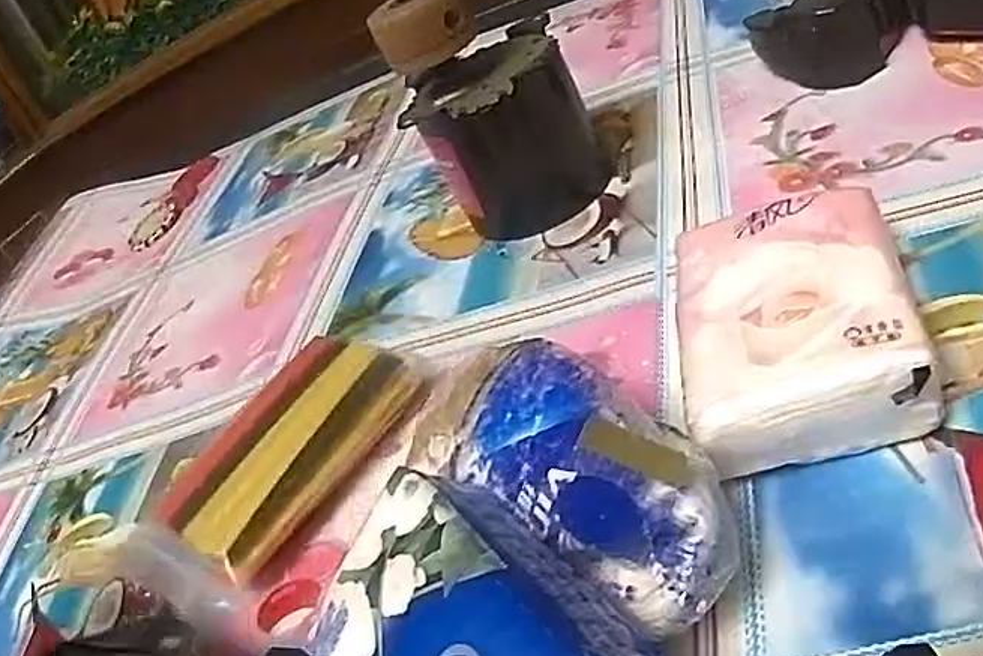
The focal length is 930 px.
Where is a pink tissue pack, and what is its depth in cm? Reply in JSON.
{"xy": [796, 308], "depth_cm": 19.8}
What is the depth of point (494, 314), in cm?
29.1
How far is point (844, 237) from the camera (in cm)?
21.1
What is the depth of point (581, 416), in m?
0.187
